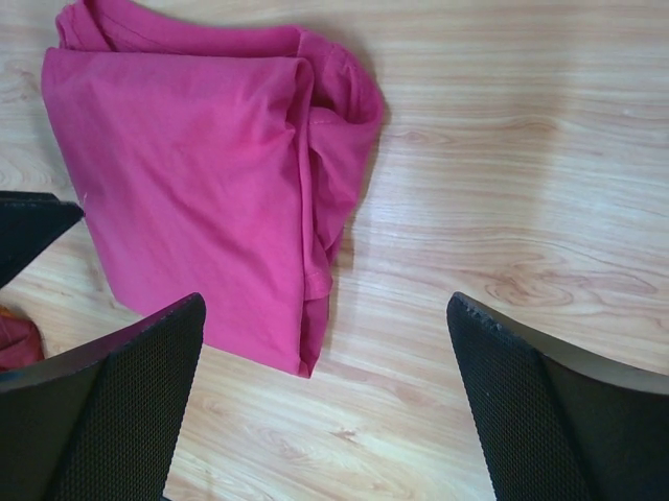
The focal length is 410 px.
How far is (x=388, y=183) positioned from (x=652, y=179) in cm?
13.1

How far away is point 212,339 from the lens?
0.31 metres

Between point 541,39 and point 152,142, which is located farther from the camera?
point 152,142

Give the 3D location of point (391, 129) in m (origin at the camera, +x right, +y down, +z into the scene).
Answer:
(0.036, -0.069, 0.234)

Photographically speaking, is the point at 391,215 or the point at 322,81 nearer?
the point at 322,81

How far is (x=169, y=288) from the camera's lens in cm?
31.9

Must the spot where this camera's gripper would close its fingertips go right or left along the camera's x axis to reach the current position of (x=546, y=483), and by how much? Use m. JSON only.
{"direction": "right", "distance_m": 0.046}

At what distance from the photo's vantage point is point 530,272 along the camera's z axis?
0.23 m

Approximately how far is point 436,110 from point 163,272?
23.0 centimetres

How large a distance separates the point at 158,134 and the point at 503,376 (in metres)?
0.25

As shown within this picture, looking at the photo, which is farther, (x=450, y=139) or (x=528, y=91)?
(x=450, y=139)

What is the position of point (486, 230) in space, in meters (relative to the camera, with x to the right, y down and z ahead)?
(0.089, -0.011, 0.230)

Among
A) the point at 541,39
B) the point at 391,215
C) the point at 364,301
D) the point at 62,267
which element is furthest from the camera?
the point at 62,267

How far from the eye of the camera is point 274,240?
0.25 meters

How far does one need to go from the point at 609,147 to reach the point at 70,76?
13.01 inches

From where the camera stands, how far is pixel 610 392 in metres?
0.06

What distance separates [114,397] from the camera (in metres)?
0.09

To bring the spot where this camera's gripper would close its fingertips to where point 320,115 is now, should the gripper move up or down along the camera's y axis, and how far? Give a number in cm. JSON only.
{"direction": "up", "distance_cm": 9.2}

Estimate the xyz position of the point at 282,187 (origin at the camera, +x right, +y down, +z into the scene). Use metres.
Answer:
(-0.027, -0.035, 0.229)

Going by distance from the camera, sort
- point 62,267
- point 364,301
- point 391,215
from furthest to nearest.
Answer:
point 62,267 > point 364,301 > point 391,215

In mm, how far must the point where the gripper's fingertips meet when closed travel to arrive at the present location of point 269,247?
112

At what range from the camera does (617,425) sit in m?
0.06

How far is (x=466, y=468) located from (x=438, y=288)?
5.61 inches

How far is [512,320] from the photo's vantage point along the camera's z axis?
0.11m

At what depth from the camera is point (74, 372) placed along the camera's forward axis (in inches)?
3.00

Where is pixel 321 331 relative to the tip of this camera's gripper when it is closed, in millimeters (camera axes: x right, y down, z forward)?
(-5, 38, 134)

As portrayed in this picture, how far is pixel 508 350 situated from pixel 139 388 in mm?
91
